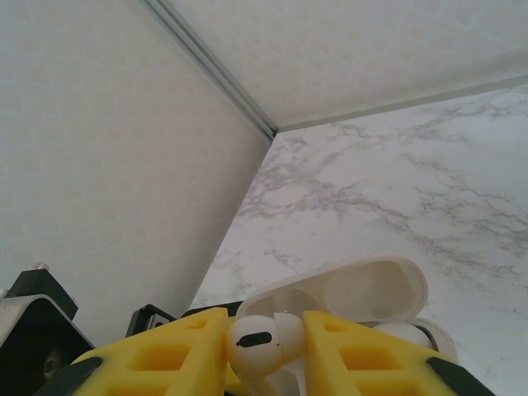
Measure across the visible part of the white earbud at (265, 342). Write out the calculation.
True size ≈ 1.5 cm
Edge pixels: (265, 317), (265, 375)
Size in pixels = 375 − 317 = 58 px
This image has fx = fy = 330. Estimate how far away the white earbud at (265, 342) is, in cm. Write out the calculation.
Depth = focal length × true size ÷ size in pixels = 330 × 1.5 ÷ 58 = 8.5 cm
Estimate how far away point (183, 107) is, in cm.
73.7
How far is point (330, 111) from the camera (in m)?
0.759
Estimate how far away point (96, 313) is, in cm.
60.5
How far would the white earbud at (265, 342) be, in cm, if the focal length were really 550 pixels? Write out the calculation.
Depth = focal length × true size ÷ size in pixels = 550 × 1.5 ÷ 58 = 14.2 cm
